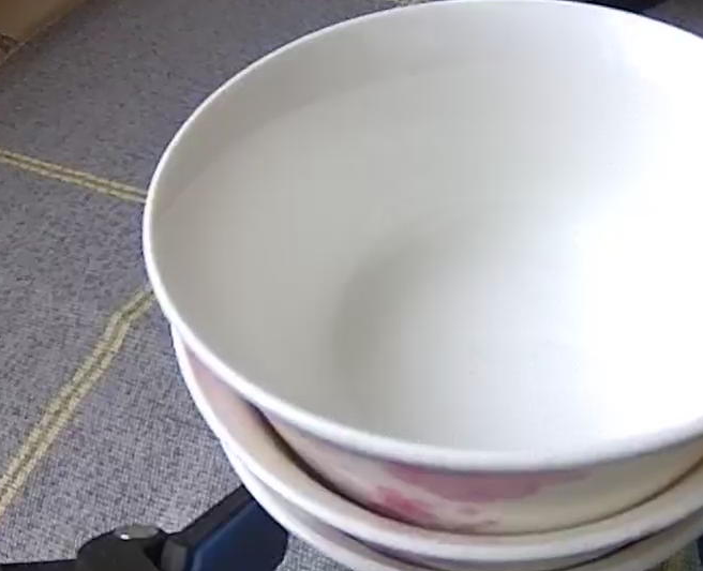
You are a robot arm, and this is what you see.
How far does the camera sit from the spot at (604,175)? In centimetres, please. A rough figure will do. 15 centimetres.
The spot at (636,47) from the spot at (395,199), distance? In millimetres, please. 56 millimetres.
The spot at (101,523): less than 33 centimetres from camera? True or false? True.
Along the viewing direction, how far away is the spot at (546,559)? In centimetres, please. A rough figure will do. 9 centimetres.
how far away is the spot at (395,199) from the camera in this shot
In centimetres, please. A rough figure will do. 16 centimetres.
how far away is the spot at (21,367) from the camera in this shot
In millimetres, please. 217 millimetres.
